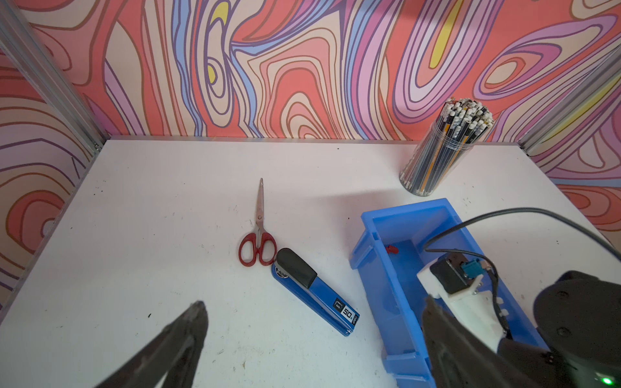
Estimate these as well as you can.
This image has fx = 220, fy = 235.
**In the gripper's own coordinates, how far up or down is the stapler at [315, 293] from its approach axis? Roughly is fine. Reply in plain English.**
The gripper's vertical error to the stapler at [315, 293], expressed in its own frame, is 17 cm down.

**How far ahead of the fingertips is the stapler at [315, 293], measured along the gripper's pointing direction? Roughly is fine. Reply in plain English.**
The approach depth from the fingertips to the stapler at [315, 293] is about 15 cm.

